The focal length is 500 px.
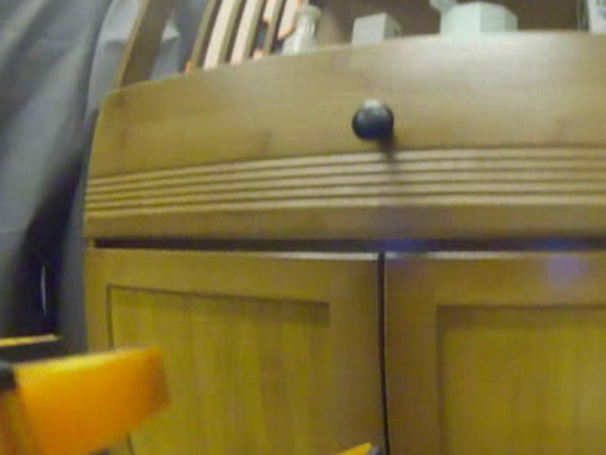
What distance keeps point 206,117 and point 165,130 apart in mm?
40

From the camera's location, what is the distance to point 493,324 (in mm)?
246

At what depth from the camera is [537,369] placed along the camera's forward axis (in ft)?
0.767

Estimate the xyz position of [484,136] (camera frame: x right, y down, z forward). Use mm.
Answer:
(100, -60, 256)

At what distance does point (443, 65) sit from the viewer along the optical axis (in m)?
0.277

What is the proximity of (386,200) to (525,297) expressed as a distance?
0.101m

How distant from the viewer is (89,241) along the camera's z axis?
1.236 feet

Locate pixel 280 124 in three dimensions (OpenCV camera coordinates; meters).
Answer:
(-0.018, -0.075, 0.317)

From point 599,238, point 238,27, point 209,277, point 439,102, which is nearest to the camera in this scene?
point 599,238

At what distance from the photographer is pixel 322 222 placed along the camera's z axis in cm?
29.1

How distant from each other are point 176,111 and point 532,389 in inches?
13.00

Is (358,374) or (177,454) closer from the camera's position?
(358,374)

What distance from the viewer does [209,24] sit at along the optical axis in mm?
564

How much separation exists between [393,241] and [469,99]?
106 millimetres

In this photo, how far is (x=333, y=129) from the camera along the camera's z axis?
0.982ft

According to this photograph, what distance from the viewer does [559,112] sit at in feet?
0.785

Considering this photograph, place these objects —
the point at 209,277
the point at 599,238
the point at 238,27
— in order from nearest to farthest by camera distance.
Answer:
1. the point at 599,238
2. the point at 209,277
3. the point at 238,27

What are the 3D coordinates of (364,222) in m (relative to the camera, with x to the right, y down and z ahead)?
(0.036, -0.003, 0.279)

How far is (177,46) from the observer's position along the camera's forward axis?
0.853m

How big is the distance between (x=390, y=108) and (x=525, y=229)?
0.118 m

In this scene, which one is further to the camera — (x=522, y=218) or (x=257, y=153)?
(x=257, y=153)

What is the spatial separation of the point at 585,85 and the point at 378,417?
259 mm

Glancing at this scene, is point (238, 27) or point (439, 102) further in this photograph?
point (238, 27)
